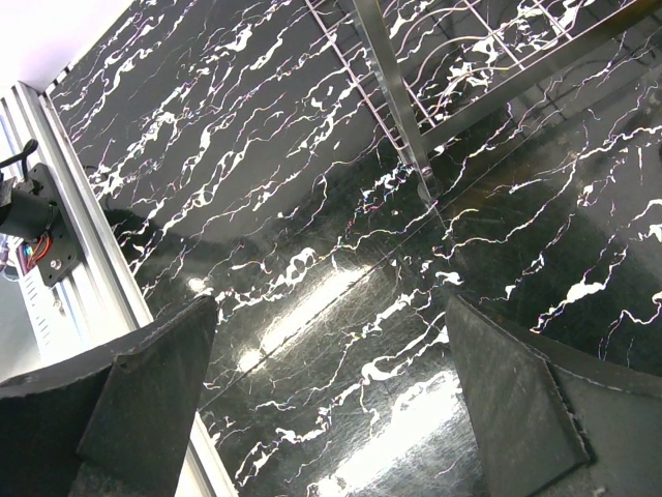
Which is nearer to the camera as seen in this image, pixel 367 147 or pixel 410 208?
pixel 410 208

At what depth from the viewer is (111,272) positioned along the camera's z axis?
515 millimetres

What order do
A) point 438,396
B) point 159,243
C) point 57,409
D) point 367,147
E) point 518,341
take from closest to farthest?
point 57,409 → point 518,341 → point 438,396 → point 367,147 → point 159,243

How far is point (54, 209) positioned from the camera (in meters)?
0.564

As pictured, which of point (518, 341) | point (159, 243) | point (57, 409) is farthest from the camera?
point (159, 243)

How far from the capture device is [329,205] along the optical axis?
418mm

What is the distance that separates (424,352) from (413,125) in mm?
193

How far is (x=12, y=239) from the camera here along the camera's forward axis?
0.606m

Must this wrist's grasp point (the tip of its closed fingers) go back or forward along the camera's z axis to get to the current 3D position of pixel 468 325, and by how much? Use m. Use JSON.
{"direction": "back", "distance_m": 0.024}

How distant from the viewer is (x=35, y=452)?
6.0 centimetres

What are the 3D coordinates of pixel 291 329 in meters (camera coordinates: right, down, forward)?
(-0.044, 0.076, 0.403)

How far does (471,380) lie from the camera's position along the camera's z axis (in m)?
0.124

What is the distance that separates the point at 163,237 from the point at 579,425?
1.623ft

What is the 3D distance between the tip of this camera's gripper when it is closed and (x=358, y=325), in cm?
23.5

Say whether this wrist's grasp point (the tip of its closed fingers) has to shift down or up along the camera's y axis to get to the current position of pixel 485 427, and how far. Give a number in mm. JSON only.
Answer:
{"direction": "down", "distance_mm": 29}

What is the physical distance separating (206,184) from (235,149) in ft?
0.180

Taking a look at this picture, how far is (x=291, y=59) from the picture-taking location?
1.579ft

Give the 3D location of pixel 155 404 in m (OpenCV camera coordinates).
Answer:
(-0.044, 0.037, 0.099)

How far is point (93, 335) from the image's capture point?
1.640ft

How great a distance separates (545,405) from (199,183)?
47.4 centimetres

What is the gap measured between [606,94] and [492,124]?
9.3 centimetres

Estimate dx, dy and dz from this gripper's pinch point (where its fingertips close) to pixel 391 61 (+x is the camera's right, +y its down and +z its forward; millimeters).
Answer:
(30, -116, 55)

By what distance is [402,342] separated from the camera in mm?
360

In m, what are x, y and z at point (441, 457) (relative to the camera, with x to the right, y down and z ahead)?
(0.086, 0.166, 0.328)

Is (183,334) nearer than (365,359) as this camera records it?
Yes

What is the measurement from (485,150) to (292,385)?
11.25 inches
